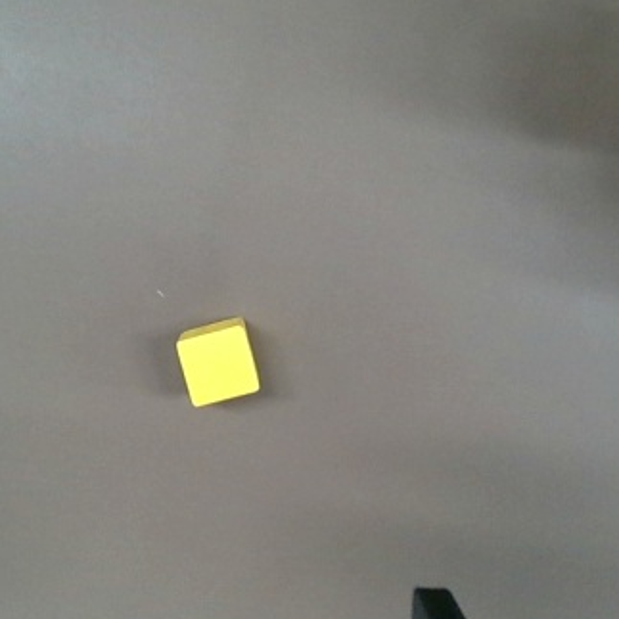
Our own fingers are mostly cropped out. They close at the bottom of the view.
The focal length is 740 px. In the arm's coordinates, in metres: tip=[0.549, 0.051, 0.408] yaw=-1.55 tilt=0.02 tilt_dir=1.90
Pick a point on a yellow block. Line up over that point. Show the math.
Yellow block: at (217, 357)
Going straight down, the gripper lands at: (240, 357)
Offset right in the picture ~ -0.016 m
Offset up in the picture ~ 0.000 m
Picture right, in the arm's axes = (cos(yaw), sin(yaw)) = (cos(-1.55), sin(-1.55)) = (0.021, -1.000)
Picture up, in the arm's axes = (-sin(yaw), cos(yaw)) = (1.000, 0.021)
Move = offset right * picture right + offset up * picture up = -0.016 * (0.021, -1.000) + 0.000 * (1.000, 0.021) = (0.000, 0.016) m
Goal = tip + move = (0.549, 0.051) + (0.000, 0.016) = (0.549, 0.067) m
Length of the move = sqrt(0.000**2 + 0.016**2) = 0.016 m
Lined up before the move (within 0.02 m)? 0.016 < 0.02, so yes
